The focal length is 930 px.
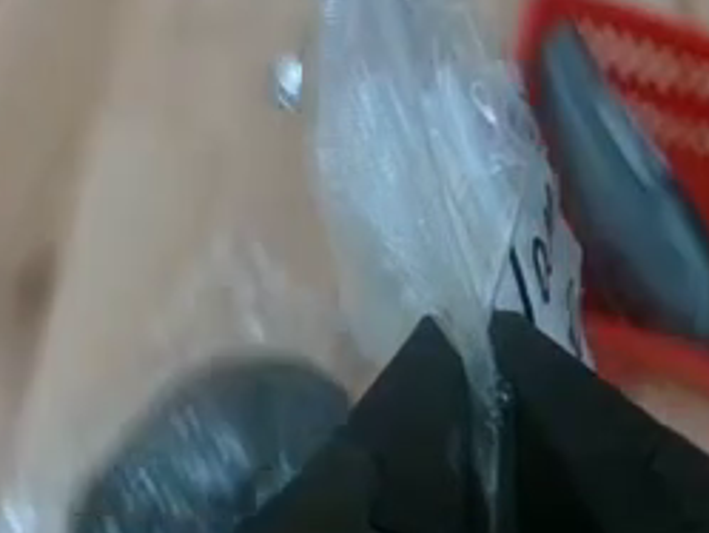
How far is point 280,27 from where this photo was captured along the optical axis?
33.4 cm

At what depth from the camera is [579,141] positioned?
0.281 meters

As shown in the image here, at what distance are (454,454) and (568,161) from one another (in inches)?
8.82

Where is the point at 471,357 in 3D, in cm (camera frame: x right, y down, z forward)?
(1.2, 0.9, 9.2)

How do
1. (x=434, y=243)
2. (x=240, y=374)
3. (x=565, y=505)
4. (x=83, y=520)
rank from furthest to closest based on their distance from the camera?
(x=240, y=374)
(x=83, y=520)
(x=434, y=243)
(x=565, y=505)

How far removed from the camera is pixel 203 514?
0.879 ft

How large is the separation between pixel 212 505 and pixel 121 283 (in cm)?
7.5

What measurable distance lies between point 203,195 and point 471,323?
0.709ft

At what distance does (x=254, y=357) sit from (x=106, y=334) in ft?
0.149

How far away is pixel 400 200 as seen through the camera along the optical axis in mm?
118

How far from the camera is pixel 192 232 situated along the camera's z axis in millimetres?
303

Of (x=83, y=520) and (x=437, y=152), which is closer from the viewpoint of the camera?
(x=437, y=152)

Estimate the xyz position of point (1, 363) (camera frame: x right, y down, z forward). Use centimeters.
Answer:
(-10.4, 2.8, 28.1)

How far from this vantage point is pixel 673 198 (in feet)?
0.917

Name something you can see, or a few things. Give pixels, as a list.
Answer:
- clear packet (408, 161)

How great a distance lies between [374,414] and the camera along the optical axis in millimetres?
79

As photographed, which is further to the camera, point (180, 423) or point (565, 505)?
point (180, 423)

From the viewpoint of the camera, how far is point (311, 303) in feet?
0.990
